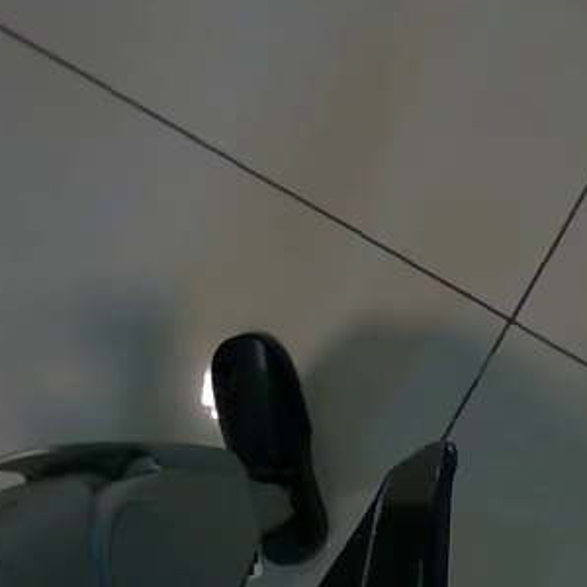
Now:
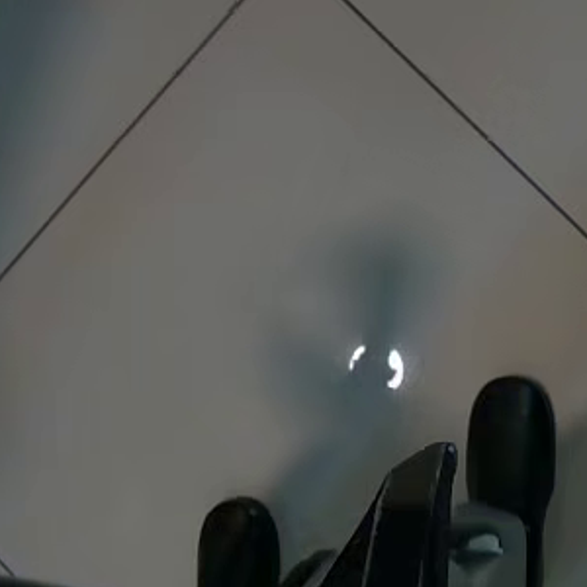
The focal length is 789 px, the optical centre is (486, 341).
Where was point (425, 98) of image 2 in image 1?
[80, 88]
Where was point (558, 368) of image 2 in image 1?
[282, 315]
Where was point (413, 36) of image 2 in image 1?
[50, 28]
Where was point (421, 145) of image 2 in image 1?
[90, 135]
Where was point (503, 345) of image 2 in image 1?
[227, 309]
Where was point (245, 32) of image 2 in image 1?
out of view
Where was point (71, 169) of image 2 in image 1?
out of view
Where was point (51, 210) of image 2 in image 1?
out of view
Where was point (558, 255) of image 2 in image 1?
[254, 209]
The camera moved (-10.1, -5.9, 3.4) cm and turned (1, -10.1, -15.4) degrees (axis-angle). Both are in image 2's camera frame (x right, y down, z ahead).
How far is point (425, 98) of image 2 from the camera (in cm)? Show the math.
In image 1: (80, 88)
Lens distortion: small
With the camera's turn undone = (80, 88) rotated by (-1, 10.1, 15.4) degrees = (315, 44)
Disparity in x = 315 − 425 = -110 px
Pixels from centre = 315 − 486 = -171 px
Depth = (focal length × move right − pixels from centre × move ahead) / disparity = (789 × (-10.1) − (-171) × 3.4) / (-110) = (-7968.9 − (-581.4)) / (-110) = -7387.5 / (-110) = 67.2 cm
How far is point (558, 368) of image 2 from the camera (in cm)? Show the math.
In image 1: (282, 315)
Lens distortion: small
With the camera's turn undone = (282, 315) rotated by (-1, 10.1, 15.4) degrees = (436, 296)
Disparity in x = 436 − 558 = -122 px
Pixels from centre = 436 − 486 = -50 px
Depth = (focal length × move right − pixels from centre × move ahead) / disparity = (789 × (-10.1) − (-50) × 3.4) / (-122) = (-7968.9 − (-170)) / (-122) = -7798.9 / (-122) = 63.9 cm
